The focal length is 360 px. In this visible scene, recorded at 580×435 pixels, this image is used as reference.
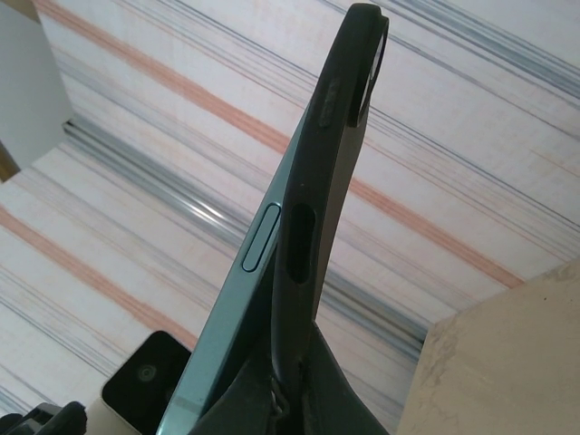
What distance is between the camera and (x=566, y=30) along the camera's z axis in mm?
301

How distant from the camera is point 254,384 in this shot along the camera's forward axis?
0.067m

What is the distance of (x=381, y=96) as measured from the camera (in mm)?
429

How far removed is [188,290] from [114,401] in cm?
58.8

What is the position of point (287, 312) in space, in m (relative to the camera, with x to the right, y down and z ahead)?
(0.000, 0.020, 0.072)

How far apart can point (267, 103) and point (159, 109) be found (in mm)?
255

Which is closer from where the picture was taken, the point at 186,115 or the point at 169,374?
the point at 169,374

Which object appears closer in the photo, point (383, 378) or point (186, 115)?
point (186, 115)

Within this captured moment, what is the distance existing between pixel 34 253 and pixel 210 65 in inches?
20.60

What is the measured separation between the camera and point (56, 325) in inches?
25.62

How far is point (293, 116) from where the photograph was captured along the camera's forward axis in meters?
0.520

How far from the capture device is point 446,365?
1.934 feet

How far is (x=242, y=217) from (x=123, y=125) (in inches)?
12.86

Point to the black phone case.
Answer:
(333, 172)

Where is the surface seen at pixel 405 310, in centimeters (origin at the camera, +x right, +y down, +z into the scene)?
(24.4, 19.7, 73.7)

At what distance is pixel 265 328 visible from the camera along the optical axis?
8.9 cm

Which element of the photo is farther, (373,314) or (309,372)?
(373,314)

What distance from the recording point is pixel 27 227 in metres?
0.730

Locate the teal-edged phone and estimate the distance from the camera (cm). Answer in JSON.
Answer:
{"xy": [237, 304], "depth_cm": 8.7}
